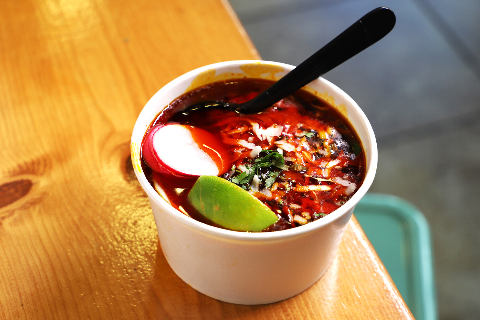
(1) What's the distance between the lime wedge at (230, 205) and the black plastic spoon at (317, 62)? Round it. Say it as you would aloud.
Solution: four inches
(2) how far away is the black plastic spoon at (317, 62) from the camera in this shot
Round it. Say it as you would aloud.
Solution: twelve inches
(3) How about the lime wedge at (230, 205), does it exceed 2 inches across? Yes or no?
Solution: no
